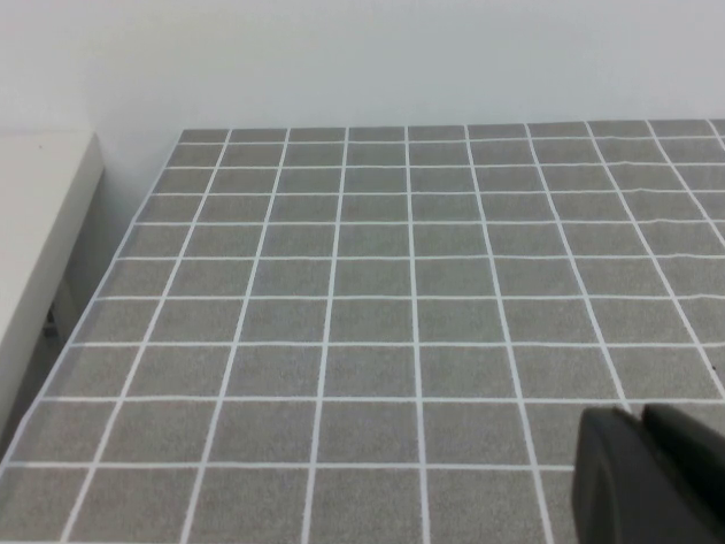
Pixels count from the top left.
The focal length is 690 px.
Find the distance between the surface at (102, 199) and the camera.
about 23.8in

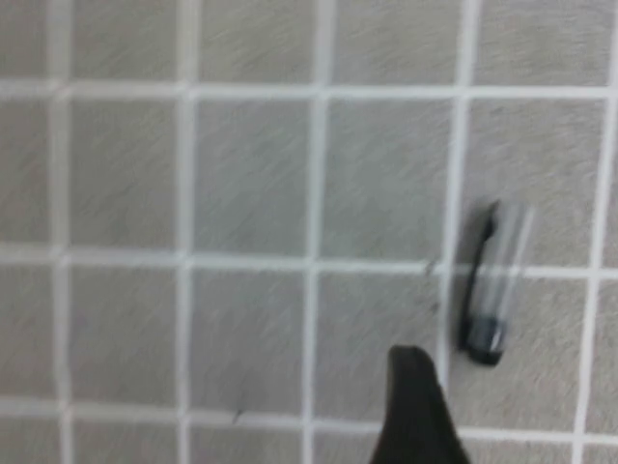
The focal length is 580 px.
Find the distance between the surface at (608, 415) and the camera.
about 5.4in

